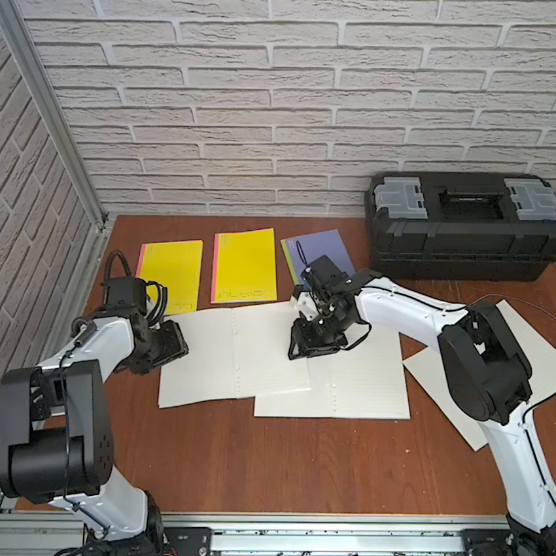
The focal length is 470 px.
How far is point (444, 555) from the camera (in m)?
0.772
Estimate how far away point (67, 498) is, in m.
0.501
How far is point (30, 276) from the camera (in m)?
0.973
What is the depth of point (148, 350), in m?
0.804
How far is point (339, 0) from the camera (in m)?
0.859
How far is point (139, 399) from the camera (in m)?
0.922
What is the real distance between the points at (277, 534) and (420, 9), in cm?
95.8
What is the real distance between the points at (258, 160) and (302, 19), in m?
0.345
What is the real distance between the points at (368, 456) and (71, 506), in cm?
51.3
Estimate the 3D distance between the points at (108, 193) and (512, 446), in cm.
106.2
